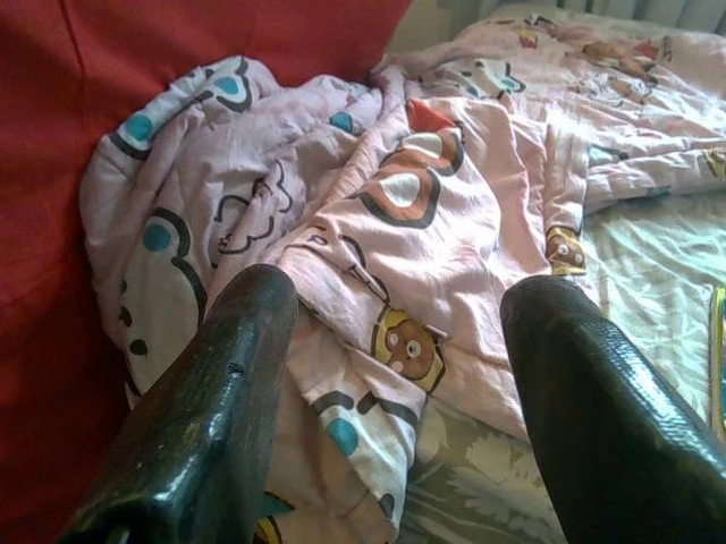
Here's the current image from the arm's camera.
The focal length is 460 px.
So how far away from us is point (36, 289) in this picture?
roughly 15.2 in
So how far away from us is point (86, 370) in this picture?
roughly 17.7 in
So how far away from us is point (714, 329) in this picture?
roughly 16.0 in
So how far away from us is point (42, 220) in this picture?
roughly 14.5 in
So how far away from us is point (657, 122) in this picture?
roughly 27.5 in
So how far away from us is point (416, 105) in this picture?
roughly 19.8 in
